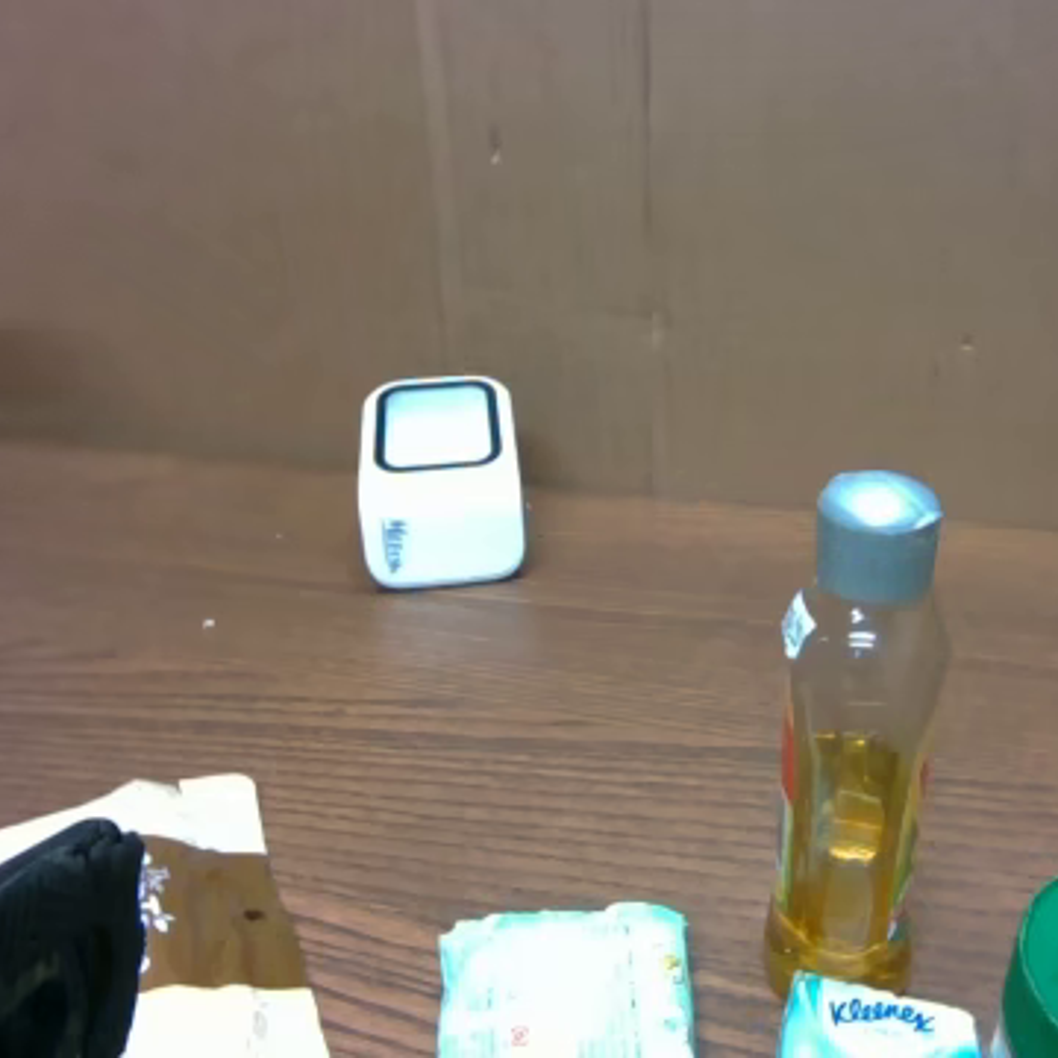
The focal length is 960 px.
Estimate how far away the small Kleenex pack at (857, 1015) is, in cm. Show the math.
Actual size ≈ 4.9 cm
Opposite edges: (786, 1015), (968, 1015)
Size in pixels = 968 - 786 = 182 px
Depth = focal length × actual size / size in pixels = 960 × 4.9 / 182 = 25.8 cm
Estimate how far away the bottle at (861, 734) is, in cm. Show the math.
Actual size ≈ 3.7 cm
Opposite edges: (782, 730), (926, 738)
Size in pixels = √((926 - 782)² + (738 - 730)²) = 144 px
Depth = focal length × actual size / size in pixels = 960 × 3.7 / 144 = 24.7 cm
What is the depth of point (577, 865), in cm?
34.6
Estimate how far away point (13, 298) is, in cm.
75.5
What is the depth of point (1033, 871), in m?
0.34
